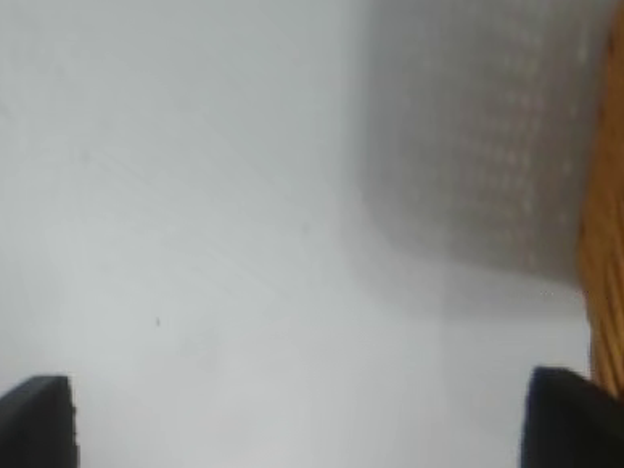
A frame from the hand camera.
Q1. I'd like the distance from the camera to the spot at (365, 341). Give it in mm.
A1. 331 mm

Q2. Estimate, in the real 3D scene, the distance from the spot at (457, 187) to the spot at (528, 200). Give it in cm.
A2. 2.9 cm

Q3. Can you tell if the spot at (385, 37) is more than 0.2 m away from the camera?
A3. yep

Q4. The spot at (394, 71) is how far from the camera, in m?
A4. 0.307 m

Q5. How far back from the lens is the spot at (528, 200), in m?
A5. 0.327 m

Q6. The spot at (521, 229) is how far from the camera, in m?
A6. 0.329 m

